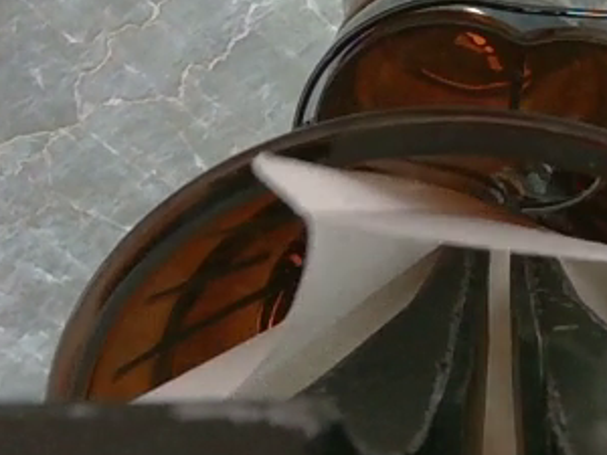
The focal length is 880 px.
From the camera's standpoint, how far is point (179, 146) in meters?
0.34

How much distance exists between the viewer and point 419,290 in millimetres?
113

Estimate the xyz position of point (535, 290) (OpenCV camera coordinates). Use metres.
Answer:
(0.029, 0.008, 0.108)

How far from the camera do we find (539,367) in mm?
86

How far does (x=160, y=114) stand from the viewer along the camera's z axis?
0.34 m

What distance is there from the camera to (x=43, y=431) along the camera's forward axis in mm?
37

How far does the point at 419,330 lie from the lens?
0.322 ft

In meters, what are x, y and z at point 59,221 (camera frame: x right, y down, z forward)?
(-0.091, -0.004, 0.369)

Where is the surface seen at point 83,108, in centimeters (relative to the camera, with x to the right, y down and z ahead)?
(-7.7, -4.4, 34.0)

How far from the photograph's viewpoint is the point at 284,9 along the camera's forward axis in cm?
30.3

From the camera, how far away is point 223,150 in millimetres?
338

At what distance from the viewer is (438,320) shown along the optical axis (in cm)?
10.0
